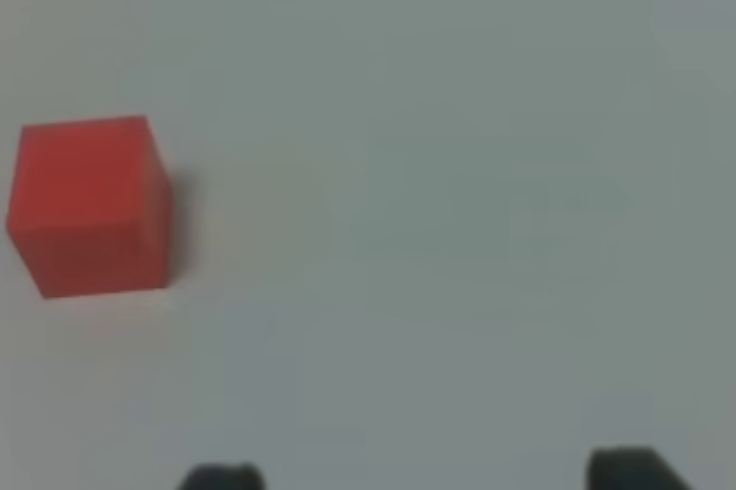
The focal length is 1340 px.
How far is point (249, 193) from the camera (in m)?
0.426
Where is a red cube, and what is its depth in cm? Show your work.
Pixel: (90, 200)
Endpoints: (82, 120), (96, 294)
Span in the image = sqrt((96 - 82)**2 + (294 - 120)**2) = 175 px
Real span ~ 5.2 cm
Distance = focal length * real span / span in the image = 1340 * 5.2 / 175 = 39.8 cm
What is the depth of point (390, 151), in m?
0.432
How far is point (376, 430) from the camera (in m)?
0.370
